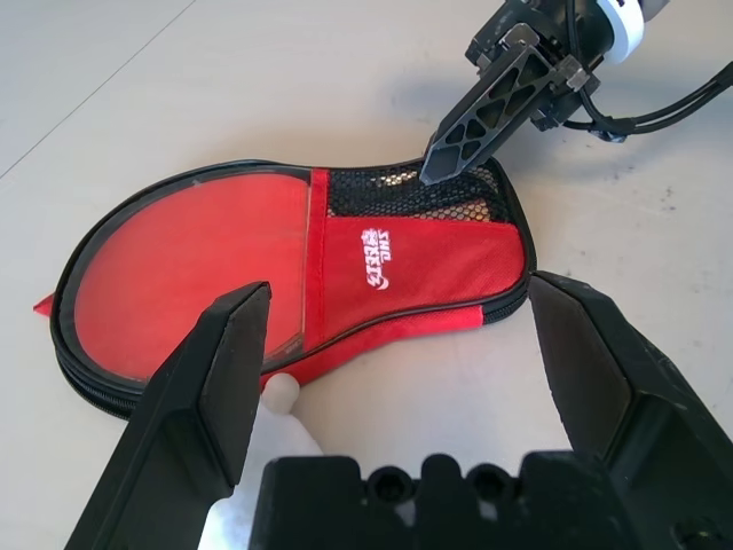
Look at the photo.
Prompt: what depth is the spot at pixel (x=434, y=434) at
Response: 21.1 centimeters

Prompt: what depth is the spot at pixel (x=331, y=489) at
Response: 6.3 centimeters

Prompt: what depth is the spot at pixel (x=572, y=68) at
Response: 22.9 centimeters

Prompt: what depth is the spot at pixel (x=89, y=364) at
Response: 24.3 centimeters

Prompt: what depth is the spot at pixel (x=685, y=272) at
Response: 25.3 centimeters

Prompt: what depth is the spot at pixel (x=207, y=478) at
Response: 8.5 centimeters

